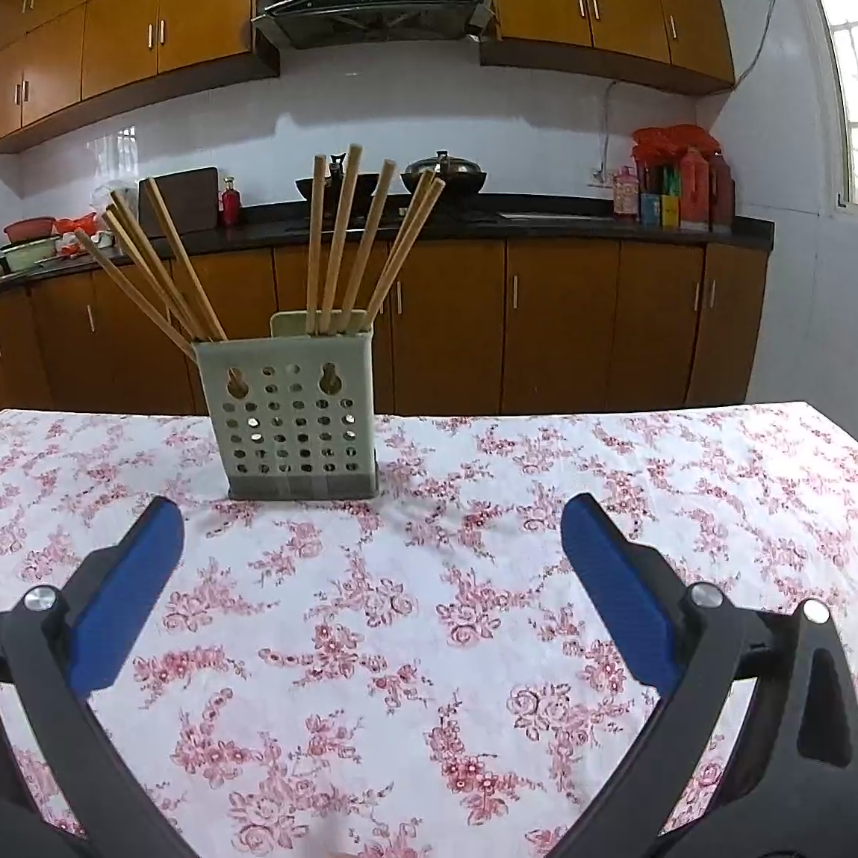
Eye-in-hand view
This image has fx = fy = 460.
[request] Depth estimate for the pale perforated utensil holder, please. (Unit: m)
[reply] 0.334
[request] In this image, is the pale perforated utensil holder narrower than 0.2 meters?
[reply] Yep
